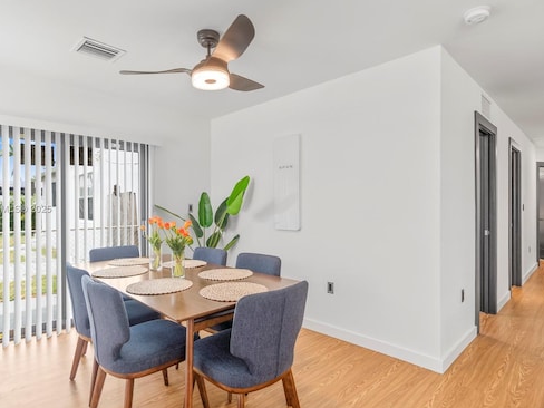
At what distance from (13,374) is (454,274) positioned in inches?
140

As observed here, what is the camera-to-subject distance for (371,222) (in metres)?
2.95

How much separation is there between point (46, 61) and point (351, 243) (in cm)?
308

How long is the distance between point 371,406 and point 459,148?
216 centimetres

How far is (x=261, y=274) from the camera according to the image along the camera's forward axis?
2453 millimetres

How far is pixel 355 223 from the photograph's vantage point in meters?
3.06

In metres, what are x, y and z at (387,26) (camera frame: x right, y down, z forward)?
(0.78, -1.20, 2.28)

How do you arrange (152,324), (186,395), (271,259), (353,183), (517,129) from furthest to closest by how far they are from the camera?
(517,129), (353,183), (271,259), (152,324), (186,395)

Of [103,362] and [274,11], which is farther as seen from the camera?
[274,11]

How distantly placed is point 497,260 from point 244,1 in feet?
12.6

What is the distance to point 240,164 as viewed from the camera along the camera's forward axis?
14.0ft

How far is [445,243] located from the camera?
8.61 feet

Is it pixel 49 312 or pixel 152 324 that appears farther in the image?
pixel 49 312

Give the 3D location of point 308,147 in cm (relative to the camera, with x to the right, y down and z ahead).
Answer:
(37, -58, 345)

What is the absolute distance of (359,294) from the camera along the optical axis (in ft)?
9.94

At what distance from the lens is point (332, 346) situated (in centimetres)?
300

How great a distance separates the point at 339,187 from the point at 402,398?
1.77m

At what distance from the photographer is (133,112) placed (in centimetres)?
383

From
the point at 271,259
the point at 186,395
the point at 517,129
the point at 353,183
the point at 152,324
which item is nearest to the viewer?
the point at 186,395

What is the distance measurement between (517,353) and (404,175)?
1815mm

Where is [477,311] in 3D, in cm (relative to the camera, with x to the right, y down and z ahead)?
(200, 105, 326)

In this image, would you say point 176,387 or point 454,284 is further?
point 454,284

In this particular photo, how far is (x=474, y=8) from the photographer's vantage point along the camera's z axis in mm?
2053
